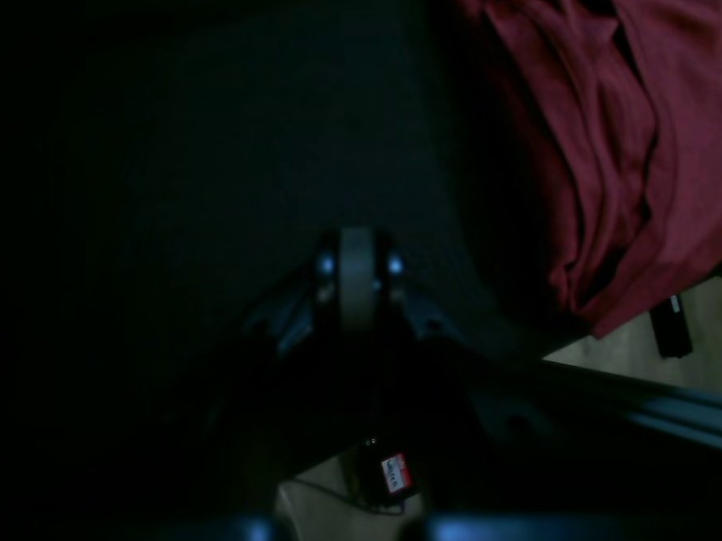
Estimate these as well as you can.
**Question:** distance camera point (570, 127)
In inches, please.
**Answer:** 8.6 in

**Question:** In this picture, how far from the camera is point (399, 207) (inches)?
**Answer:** 8.6 in

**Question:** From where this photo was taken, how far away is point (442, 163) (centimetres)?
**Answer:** 22.8 cm

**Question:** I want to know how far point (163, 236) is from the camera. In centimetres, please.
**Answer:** 18.5 cm

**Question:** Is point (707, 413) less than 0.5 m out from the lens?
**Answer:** Yes

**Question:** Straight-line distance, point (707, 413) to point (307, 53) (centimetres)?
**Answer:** 31.3 cm

